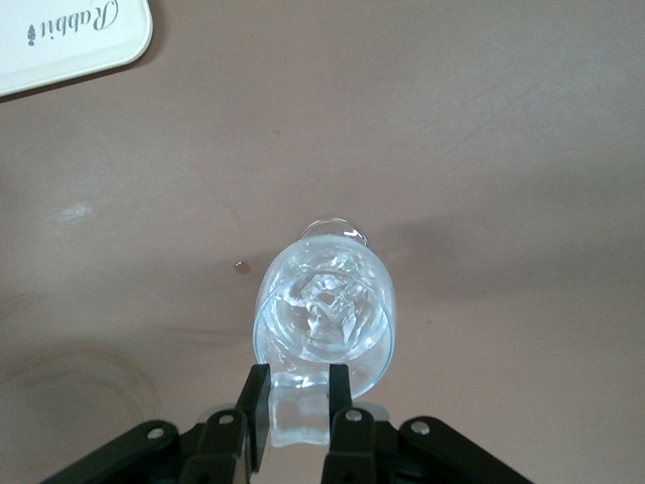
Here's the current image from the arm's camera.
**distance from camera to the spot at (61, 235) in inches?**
Approximately 14.9 inches.

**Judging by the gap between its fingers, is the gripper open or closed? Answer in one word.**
open

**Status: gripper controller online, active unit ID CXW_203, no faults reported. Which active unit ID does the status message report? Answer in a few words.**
CXW_203

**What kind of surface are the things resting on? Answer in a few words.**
a smooth beige surface

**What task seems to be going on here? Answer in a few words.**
putting a clear block into a glass

